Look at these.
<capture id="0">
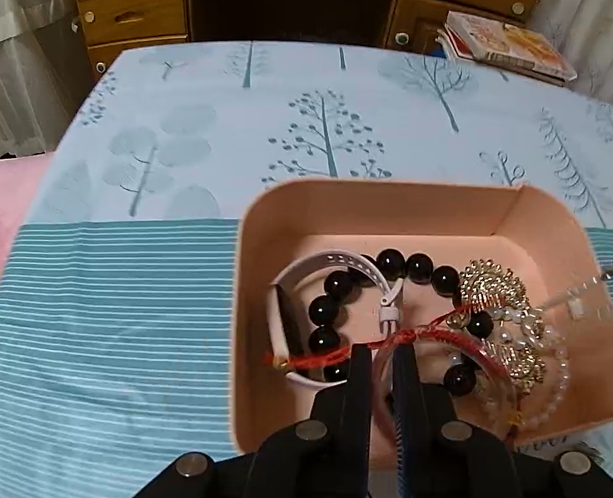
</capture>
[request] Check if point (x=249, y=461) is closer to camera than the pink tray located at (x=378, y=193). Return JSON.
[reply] {"result": true}
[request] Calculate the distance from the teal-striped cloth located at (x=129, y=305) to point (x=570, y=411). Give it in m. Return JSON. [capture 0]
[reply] {"result_m": 0.244}
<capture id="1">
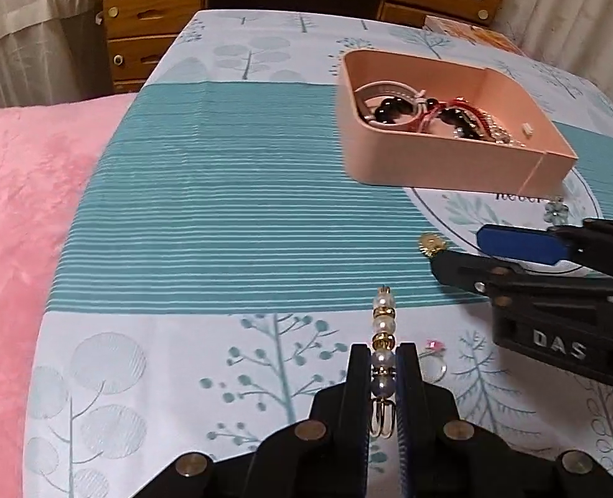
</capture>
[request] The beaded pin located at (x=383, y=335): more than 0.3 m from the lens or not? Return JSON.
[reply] {"result": false}
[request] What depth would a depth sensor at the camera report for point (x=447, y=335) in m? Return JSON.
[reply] {"result_m": 0.194}
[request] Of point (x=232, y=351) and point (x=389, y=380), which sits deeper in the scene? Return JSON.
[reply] {"result": "point (x=232, y=351)"}
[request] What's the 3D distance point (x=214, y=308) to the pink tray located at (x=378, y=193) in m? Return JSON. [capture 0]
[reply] {"result_m": 0.101}
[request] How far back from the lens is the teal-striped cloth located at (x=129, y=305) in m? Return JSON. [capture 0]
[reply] {"result_m": 0.191}
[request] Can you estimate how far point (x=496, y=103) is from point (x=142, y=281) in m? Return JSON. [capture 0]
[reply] {"result_m": 0.317}
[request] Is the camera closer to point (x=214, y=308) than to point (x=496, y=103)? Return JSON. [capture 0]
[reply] {"result": true}
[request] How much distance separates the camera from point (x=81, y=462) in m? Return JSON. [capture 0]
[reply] {"result_m": 0.145}
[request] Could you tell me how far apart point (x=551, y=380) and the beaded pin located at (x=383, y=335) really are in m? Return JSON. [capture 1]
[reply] {"result_m": 0.136}
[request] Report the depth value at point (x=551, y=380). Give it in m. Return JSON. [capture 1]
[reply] {"result_m": 0.179}
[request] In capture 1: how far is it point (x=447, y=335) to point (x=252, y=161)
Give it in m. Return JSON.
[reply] {"result_m": 0.172}
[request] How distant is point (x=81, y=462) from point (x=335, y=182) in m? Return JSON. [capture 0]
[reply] {"result_m": 0.190}
